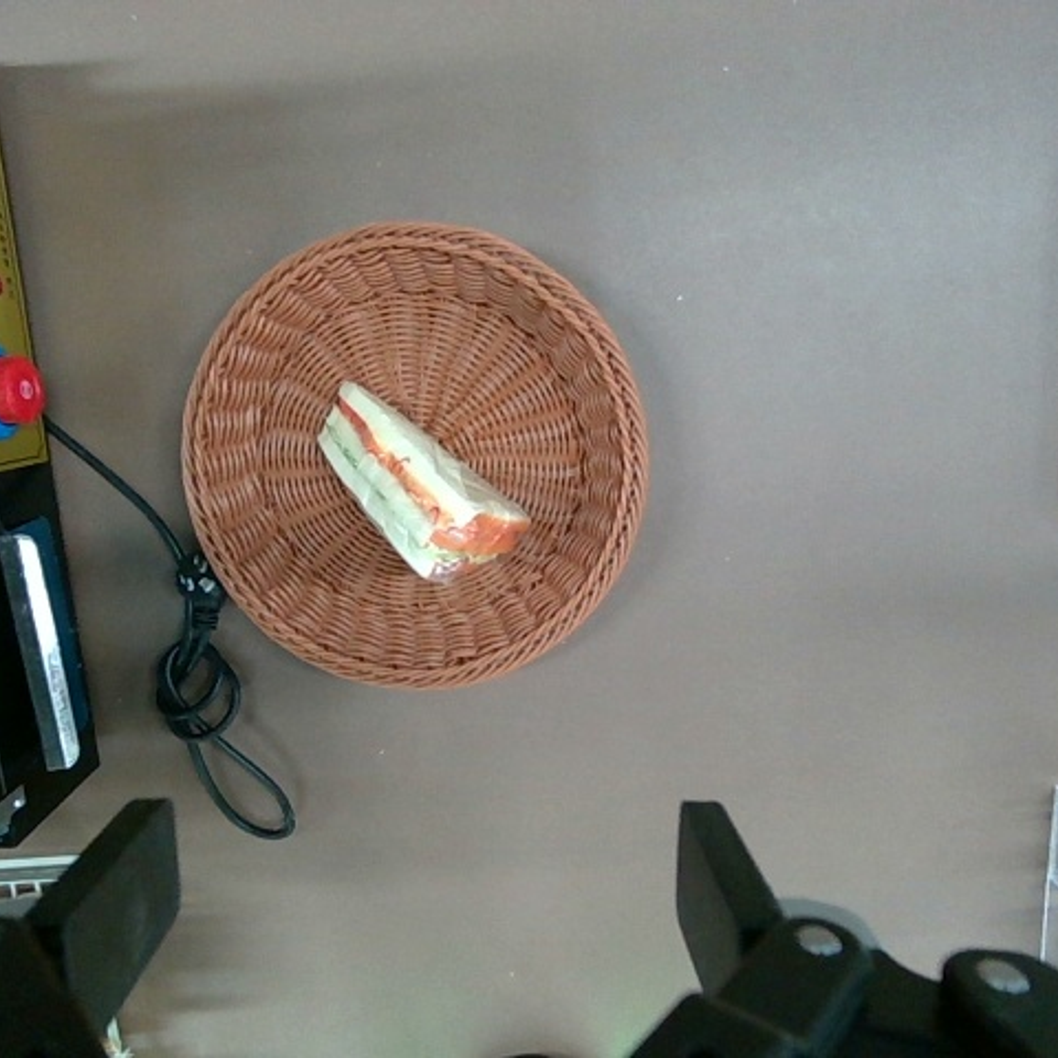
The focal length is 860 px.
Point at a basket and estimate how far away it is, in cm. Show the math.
Location: (270, 333)
Opposite edges: (181, 455), (646, 455)
Span in the image = 646 − 181 = 465 px
Actual span ≈ 29.1 cm
Depth = focal length × actual span ÷ span in the image = 860 × 29.1 ÷ 465 = 53.8 cm
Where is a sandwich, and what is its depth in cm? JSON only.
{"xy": [422, 481], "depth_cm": 48.8}
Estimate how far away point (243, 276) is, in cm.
56.8
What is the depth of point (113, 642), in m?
0.624
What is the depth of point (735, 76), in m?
0.533
